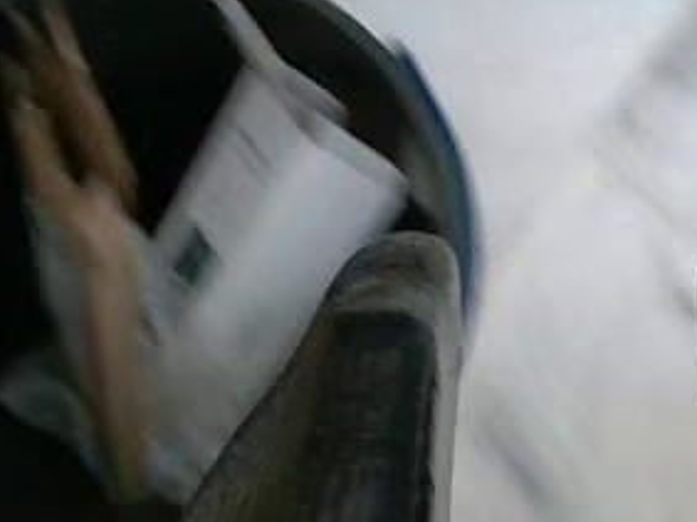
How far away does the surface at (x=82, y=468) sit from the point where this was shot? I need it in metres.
I'd say 0.576 m.
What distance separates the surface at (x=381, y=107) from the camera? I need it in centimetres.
Roughly 48.9 cm.
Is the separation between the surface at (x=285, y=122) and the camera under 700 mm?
Yes
